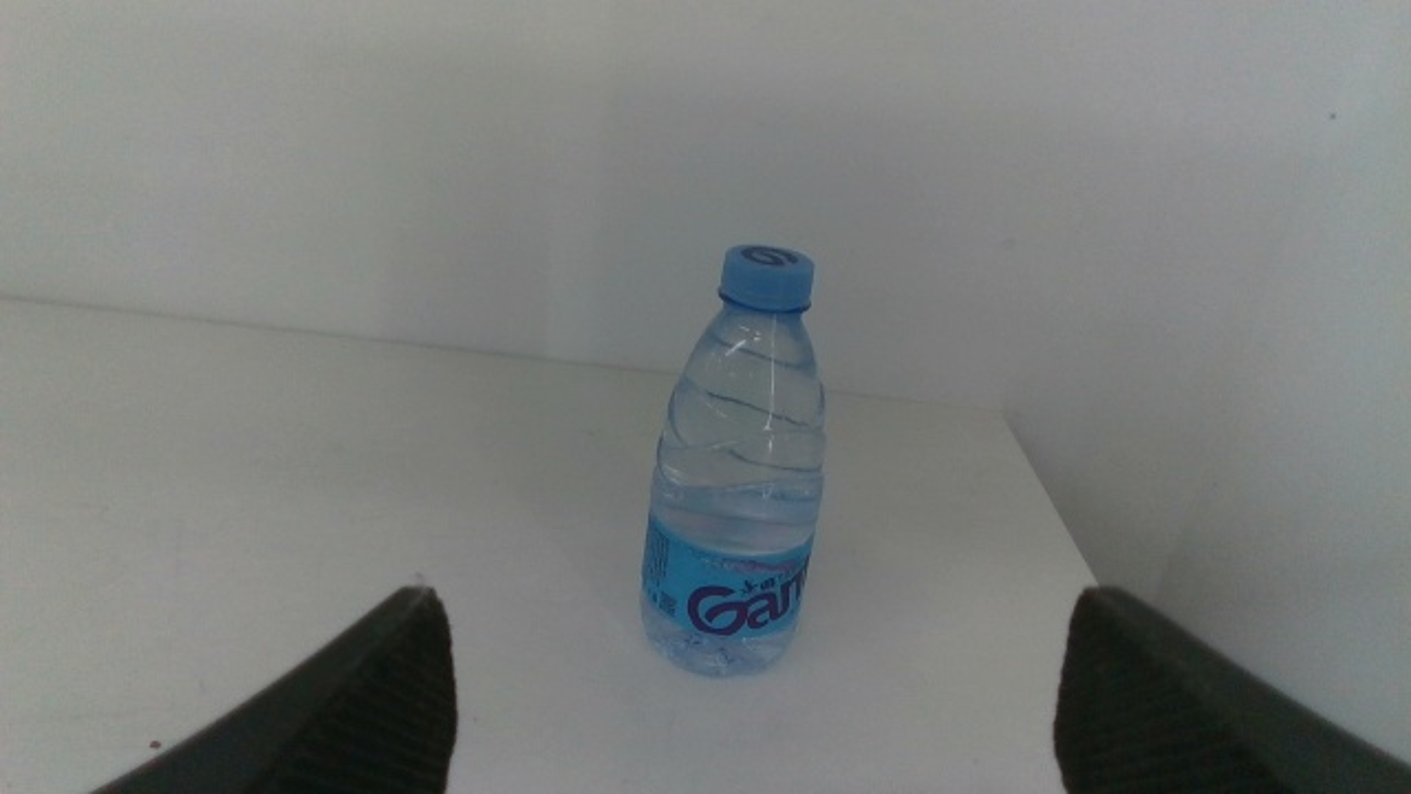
Depth reading at the bottle (mm)? Roughly is fine. Tell me briefly. -> About 353 millimeters from the camera.
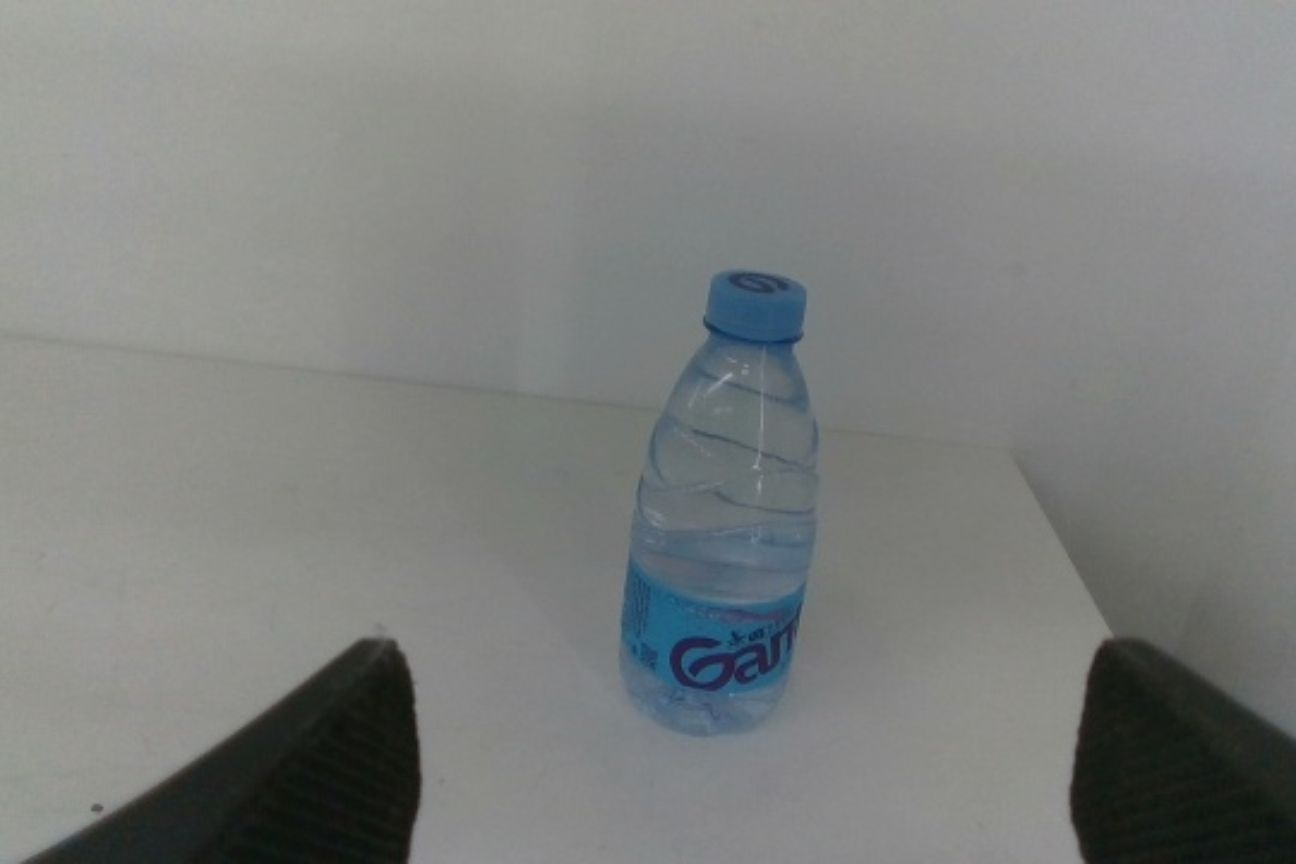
Depth reading at the bottle (mm)? Roughly is fine. Tell me briefly. -> About 358 millimeters from the camera.
